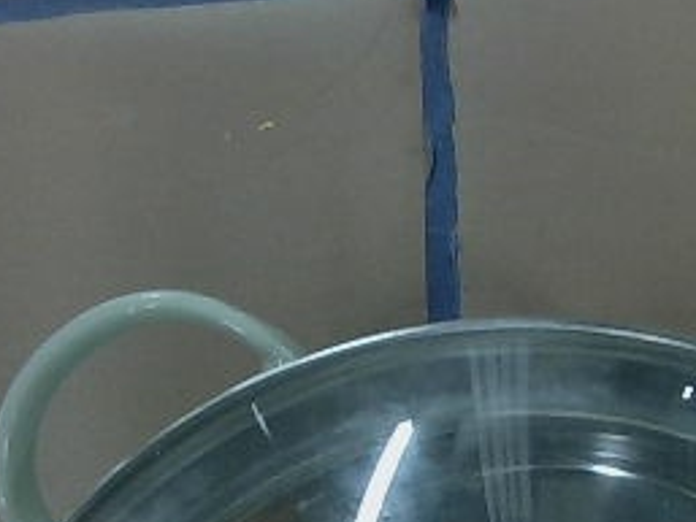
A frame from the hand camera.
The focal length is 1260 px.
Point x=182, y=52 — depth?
40.9 cm
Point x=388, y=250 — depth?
38.3 cm
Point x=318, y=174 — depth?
39.3 cm
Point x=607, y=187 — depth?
37.2 cm
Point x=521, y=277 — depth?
37.3 cm
